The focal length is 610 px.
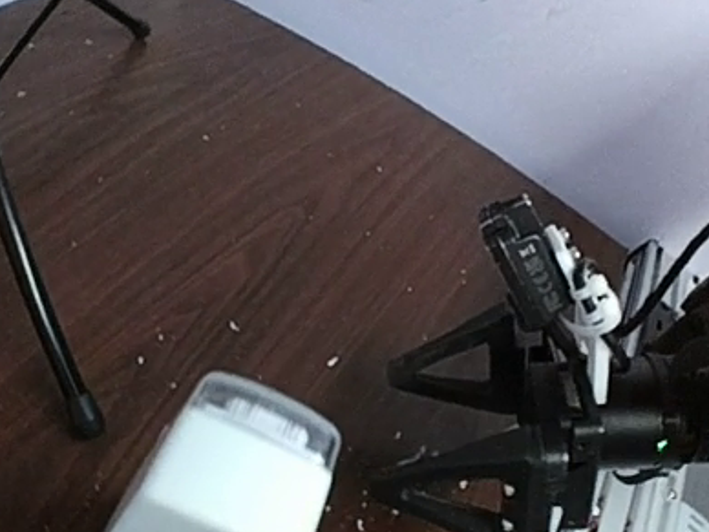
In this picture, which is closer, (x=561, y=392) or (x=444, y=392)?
(x=561, y=392)

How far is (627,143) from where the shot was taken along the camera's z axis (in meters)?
0.64

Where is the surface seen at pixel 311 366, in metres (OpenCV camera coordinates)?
(-0.028, 0.065, 0.393)

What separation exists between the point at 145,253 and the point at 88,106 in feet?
0.58

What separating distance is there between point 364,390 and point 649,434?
19.2cm

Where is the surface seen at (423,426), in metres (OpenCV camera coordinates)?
(0.045, 0.105, 0.391)

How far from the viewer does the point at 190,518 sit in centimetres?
11.6

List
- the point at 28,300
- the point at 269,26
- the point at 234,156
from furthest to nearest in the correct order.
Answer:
1. the point at 269,26
2. the point at 234,156
3. the point at 28,300

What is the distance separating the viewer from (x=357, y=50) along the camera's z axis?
2.444ft

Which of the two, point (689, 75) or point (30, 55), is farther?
point (689, 75)

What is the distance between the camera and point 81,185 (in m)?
0.43

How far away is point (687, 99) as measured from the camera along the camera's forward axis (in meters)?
0.58

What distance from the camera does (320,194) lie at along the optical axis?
510 millimetres

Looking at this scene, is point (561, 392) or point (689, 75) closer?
point (561, 392)

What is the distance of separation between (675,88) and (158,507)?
0.65 m

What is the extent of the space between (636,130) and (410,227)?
0.31 metres

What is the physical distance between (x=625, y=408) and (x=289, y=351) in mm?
216

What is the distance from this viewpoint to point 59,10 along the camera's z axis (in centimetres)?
58.1

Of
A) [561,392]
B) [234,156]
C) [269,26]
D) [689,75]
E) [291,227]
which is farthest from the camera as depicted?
[269,26]

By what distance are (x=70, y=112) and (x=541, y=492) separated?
462 millimetres

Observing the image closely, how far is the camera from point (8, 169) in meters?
0.41

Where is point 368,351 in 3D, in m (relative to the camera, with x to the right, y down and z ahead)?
(0.009, 0.059, 0.417)

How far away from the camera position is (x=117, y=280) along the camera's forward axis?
1.258 feet
